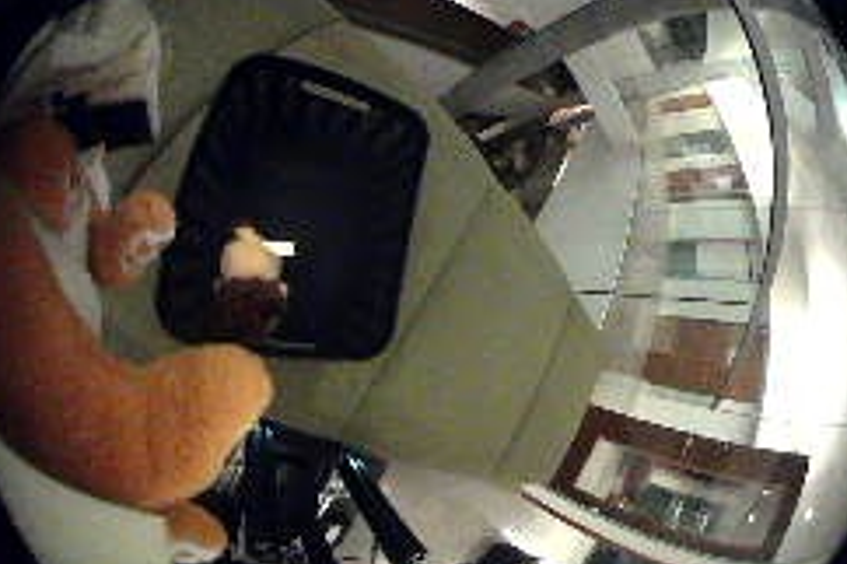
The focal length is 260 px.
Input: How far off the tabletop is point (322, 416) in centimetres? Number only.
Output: 0.0
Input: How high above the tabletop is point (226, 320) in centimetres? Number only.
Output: 13.2
